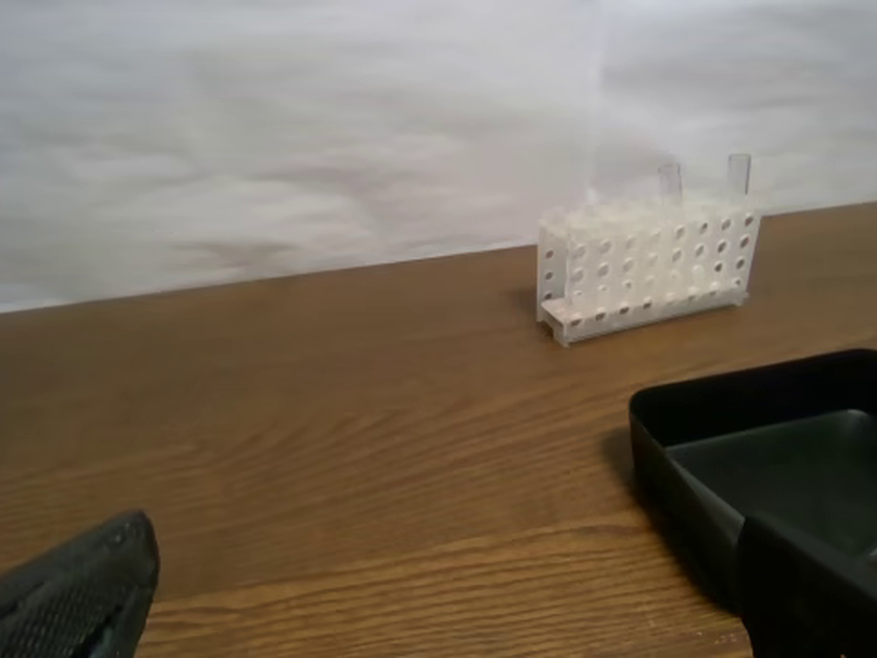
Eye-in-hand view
sideways move needed to align with the tray at pixel (819, 457)?
Options: right 8.4in | left 8.4in
right 8.4in
how much further forward from the jaw tips to the tray at pixel (819, 457)
Options: 3.3in | 8.8in | 5.4in | 14.4in
8.8in
